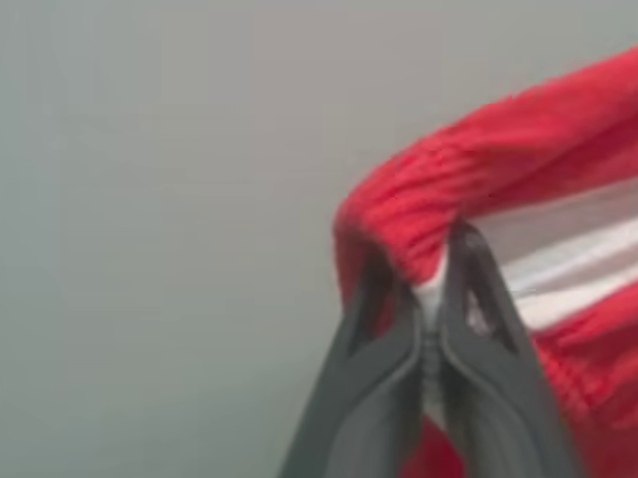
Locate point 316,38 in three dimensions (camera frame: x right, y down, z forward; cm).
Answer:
(-0.1, -11.0, 39.3)

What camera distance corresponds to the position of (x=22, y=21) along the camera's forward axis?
0.35 metres

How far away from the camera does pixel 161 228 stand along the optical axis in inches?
16.36

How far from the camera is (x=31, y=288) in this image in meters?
0.41

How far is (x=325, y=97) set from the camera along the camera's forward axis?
1.337 ft

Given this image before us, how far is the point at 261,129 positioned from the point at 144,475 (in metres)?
0.23

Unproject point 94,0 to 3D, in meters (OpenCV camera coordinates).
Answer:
(-0.105, -0.114, 0.356)

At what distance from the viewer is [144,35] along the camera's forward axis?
37.0 cm

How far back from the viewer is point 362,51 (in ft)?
1.33

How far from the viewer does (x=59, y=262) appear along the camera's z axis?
1.339 ft

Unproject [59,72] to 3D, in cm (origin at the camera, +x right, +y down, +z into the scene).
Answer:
(-12.4, -8.2, 36.7)

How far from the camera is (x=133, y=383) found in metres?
0.45

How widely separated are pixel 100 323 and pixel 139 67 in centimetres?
14.7

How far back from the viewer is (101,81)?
37.4 cm

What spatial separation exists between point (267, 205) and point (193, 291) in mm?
66
